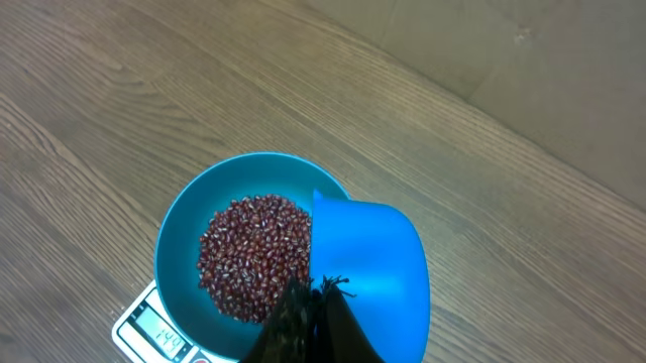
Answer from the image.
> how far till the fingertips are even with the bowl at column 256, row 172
21.3 cm.
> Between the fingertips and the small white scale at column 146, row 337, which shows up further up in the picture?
The fingertips.
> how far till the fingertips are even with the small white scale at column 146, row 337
14.5 cm.
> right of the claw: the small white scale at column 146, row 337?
Nope.
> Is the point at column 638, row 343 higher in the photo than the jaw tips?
Nope.
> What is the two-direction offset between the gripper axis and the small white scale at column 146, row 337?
Left by 16.5 cm, down by 19.3 cm.
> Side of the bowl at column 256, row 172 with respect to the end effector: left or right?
Left.
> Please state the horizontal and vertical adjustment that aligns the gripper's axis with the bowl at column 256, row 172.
Left by 6.1 cm, down by 5.2 cm.
